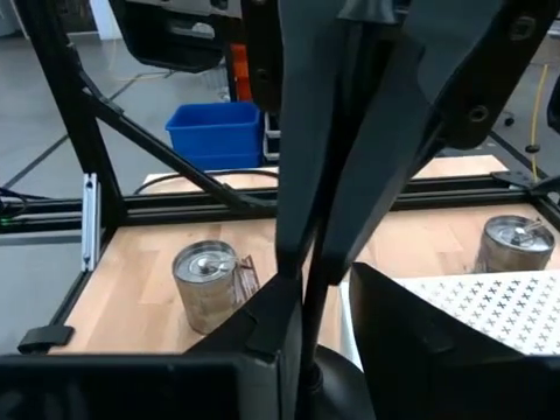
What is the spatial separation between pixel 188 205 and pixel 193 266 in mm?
257

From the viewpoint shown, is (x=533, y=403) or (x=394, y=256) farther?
(x=394, y=256)

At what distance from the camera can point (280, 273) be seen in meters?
0.096

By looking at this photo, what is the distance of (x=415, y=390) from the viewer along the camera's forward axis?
0.207ft

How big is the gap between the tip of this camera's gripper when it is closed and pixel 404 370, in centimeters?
4.4

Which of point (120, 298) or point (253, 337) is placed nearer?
point (253, 337)

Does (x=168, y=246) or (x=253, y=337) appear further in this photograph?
(x=168, y=246)

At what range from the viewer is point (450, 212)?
63.9cm

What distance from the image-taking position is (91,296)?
0.521m

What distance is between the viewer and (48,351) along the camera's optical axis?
0.448 m

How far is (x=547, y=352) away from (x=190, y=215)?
0.524 m

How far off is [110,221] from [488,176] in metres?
0.679

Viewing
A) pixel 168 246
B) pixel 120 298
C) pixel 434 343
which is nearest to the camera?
pixel 434 343

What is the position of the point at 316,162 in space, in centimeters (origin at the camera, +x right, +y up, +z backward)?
(0.9, 1.1, -8.9)

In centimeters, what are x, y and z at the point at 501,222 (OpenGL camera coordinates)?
(28.0, -1.5, -47.1)

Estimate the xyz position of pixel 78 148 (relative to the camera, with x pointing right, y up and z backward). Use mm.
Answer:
(-302, 92, -571)

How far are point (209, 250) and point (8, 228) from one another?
1.387 ft

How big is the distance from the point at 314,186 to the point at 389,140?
21 mm

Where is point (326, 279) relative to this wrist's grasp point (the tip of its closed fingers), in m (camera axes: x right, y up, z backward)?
(-0.001, 0.002, 0.016)

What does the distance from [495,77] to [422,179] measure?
63.3 centimetres

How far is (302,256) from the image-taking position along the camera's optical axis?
0.094m

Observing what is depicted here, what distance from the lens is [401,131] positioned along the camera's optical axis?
90 mm

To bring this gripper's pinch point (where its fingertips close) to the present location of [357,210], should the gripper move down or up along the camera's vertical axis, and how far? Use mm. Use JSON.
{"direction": "up", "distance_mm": 19}

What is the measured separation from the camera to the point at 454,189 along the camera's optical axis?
67.2 centimetres

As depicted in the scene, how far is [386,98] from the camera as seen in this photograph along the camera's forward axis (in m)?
0.092

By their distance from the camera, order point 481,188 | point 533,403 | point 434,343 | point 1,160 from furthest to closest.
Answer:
point 1,160, point 481,188, point 434,343, point 533,403

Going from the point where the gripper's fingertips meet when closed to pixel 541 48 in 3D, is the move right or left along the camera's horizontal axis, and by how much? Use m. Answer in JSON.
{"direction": "right", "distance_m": 0.058}
